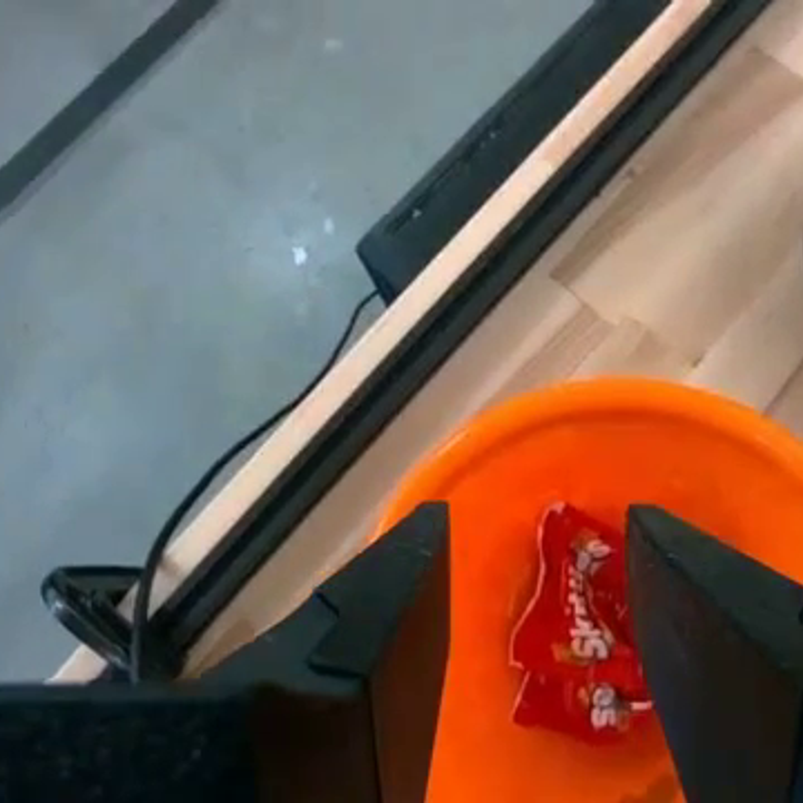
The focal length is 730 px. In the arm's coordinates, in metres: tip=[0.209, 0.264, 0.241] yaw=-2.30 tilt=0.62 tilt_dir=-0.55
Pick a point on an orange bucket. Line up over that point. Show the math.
Orange bucket: at (598, 444)
Going straight down, the gripper lands at: (560, 576)
Offset right in the picture: about 0.015 m
Offset up in the picture: about 0.043 m
Picture right, in the arm's axes = (cos(yaw), sin(yaw)) = (cos(-2.30), sin(-2.30)) = (-0.666, -0.746)
Picture up, in the arm's axes = (-sin(yaw), cos(yaw)) = (0.746, -0.666)
Move = offset right * picture right + offset up * picture up = 0.015 * (-0.666, -0.746) + 0.043 * (0.746, -0.666) = (0.022, -0.040) m
New position = tip + move = (0.209, 0.264) + (0.022, -0.040) = (0.231, 0.224) m
Distance to move = sqrt(0.022^2 + (-0.040)^2) = 0.046 m
Already lined up (within 0.02 m)? 0.046 >= 0.02, so no
